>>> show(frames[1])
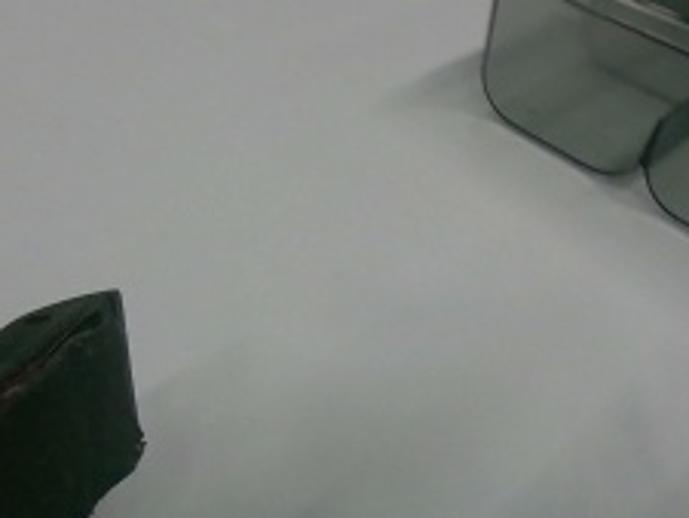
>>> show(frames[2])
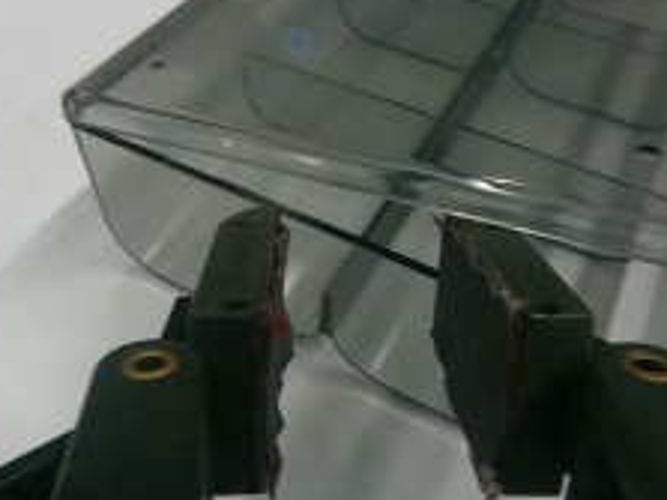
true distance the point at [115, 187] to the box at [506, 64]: 139 mm.
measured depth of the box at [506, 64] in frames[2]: 216 mm.
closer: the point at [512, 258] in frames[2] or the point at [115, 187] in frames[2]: The point at [512, 258] in frames[2].
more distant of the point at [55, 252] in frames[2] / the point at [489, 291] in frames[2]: The point at [55, 252] in frames[2].
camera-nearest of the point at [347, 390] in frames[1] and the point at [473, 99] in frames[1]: The point at [347, 390] in frames[1].
